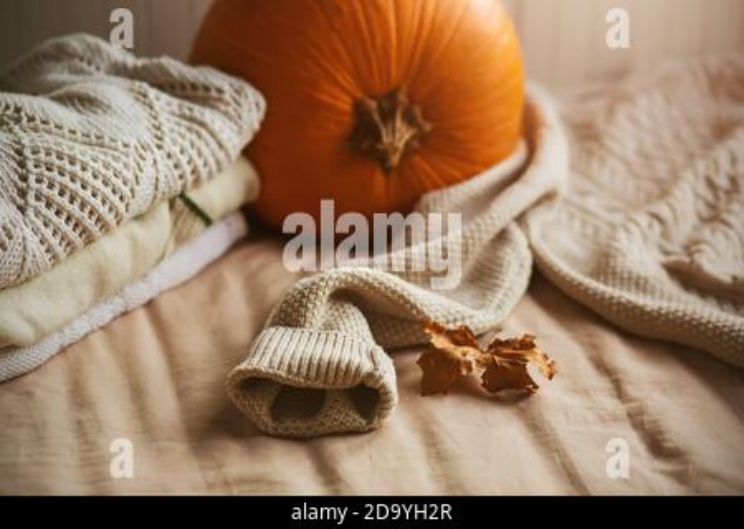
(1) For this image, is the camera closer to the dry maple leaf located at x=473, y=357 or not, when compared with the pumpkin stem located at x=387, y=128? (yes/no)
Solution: yes
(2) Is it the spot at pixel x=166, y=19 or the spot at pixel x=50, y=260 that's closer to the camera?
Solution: spot at pixel x=50, y=260
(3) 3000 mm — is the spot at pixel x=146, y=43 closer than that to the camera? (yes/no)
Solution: yes
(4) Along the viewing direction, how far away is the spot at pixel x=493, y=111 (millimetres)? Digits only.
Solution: 992
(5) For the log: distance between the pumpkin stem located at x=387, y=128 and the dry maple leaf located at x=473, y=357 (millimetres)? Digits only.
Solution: 217
